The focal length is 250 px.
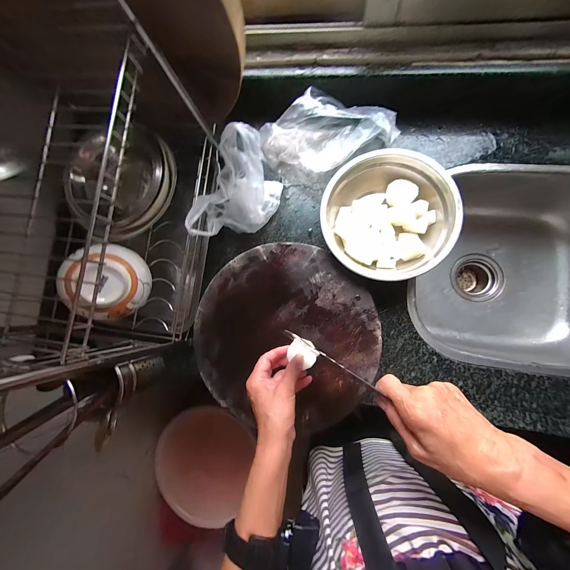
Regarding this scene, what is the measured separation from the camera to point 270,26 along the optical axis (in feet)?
1.36

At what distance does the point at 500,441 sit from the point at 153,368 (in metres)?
0.41

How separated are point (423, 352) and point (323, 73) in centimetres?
50.8

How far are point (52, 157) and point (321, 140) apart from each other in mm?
421

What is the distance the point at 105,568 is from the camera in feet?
2.34

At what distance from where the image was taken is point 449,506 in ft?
0.94

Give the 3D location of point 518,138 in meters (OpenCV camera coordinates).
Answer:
(0.415, -0.260, 0.444)

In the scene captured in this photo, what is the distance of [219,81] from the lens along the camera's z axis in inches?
13.98

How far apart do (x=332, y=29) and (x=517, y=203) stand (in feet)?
1.80

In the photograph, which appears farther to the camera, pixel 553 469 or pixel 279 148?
pixel 279 148

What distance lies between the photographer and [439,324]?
57.5 centimetres

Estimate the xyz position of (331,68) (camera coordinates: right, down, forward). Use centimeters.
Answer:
(7.9, -36.9, 42.4)

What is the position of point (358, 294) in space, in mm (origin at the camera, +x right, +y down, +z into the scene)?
(122, 15, 413)

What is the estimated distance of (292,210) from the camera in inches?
19.14

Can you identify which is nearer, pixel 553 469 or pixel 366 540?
pixel 553 469

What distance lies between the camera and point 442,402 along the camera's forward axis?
9.61 inches

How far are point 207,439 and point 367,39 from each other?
117.7cm

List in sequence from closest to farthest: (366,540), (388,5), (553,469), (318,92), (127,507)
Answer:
(553,469) < (366,540) < (388,5) < (318,92) < (127,507)

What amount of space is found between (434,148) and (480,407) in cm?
45.7

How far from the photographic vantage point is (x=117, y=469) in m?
0.74

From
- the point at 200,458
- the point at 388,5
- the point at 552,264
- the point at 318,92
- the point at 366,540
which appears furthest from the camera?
the point at 200,458

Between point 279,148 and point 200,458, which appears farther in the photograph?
point 200,458

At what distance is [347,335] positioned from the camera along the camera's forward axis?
0.41 meters
